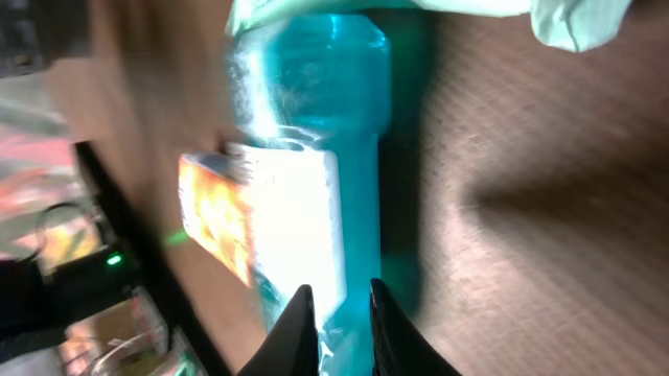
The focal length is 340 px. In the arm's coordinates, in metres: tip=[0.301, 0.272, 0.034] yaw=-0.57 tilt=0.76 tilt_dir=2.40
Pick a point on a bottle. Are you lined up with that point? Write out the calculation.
Bottle: pixel (309, 62)
Where the gripper would land, going straight down: (360, 290)
Offset right in the image ~ -0.019 m
Offset up in the image ~ 0.066 m
Image right, in the arm's axes = (cos(yaw), sin(yaw)) = (cos(-0.57), sin(-0.57)) = (0.842, -0.540)
Image up, in the arm's axes = (-sin(yaw), cos(yaw)) = (0.540, 0.842)
Move = offset right * image right + offset up * image up = -0.019 * (0.842, -0.540) + 0.066 * (0.540, 0.842) = (0.020, 0.066) m
Goal = tip + move = (0.301, 0.272) + (0.020, 0.066) = (0.321, 0.338) m
Length of the move = sqrt(0.020**2 + 0.066**2) = 0.069 m
Lined up (within 0.02 m)? 0.069 >= 0.02, so no
